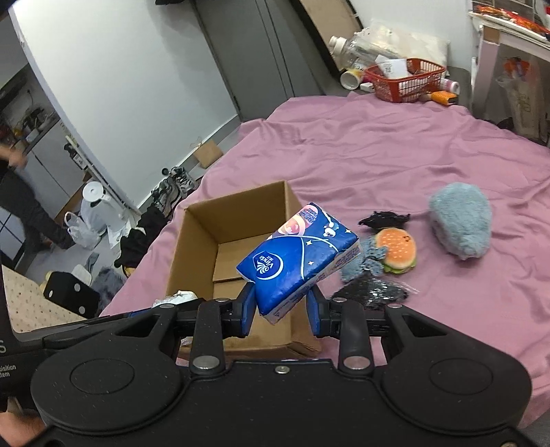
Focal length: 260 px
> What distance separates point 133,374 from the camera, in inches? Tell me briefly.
1.8 in, roughly.
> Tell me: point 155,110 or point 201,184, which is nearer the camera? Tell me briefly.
Looks like point 201,184.
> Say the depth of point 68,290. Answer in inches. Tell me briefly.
It's about 32.1 in away.
